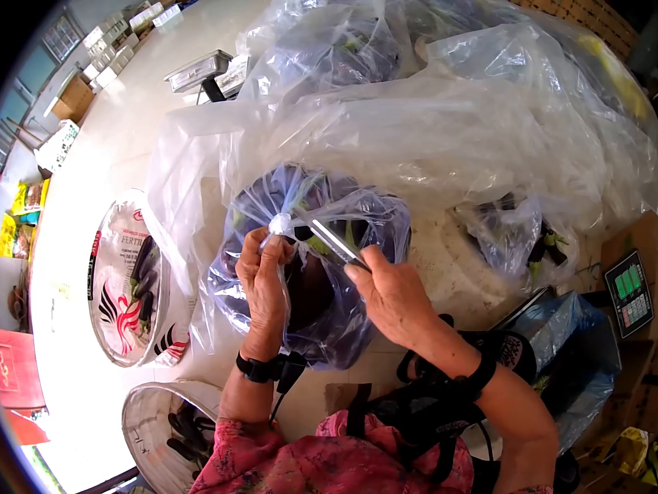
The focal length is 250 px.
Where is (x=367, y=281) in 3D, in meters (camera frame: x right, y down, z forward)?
(0.041, 0.037, 0.267)

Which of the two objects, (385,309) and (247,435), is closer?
(385,309)

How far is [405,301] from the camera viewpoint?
23.2 centimetres

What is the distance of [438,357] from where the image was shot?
214mm

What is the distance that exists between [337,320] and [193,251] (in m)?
0.42

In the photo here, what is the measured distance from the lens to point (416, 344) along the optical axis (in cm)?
22.4

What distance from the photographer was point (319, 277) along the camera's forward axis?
345 millimetres

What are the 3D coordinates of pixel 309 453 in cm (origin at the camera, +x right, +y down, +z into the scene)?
(-3.3, 25.4, 23.6)

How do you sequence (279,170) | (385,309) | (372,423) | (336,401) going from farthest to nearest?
1. (336,401)
2. (279,170)
3. (372,423)
4. (385,309)

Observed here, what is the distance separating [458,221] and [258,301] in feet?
2.23

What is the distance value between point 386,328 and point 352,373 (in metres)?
0.54

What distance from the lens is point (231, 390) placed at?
0.31 m

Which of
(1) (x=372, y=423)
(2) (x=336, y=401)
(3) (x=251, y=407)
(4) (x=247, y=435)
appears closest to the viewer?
(4) (x=247, y=435)

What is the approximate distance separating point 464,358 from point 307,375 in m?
0.57

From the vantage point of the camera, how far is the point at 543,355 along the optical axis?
0.33 m

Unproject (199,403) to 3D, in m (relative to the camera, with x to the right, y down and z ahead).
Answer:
(-0.343, 0.386, 0.491)

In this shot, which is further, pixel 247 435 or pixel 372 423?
pixel 372 423

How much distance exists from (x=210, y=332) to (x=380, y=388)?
1.554ft

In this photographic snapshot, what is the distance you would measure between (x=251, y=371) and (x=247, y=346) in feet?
0.12

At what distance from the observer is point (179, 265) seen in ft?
1.29

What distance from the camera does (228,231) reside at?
498 millimetres

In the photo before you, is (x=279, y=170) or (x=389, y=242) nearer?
(x=389, y=242)

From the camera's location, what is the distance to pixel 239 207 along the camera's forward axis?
1.564ft
